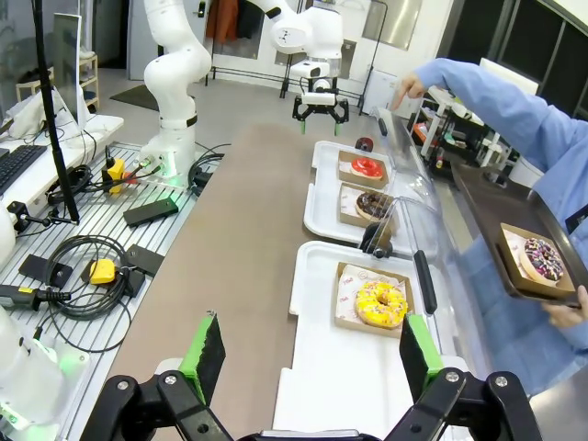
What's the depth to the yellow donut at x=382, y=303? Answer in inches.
Approx. 21.8 inches

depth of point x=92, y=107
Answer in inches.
Approx. 115.0 inches

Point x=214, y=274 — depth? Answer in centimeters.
Approx. 57.6 centimeters

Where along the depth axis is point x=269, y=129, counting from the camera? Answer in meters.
Approx. 1.092 meters

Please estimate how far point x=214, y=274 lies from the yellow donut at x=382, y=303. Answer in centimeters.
Approx. 29.9 centimeters

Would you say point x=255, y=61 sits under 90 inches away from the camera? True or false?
False

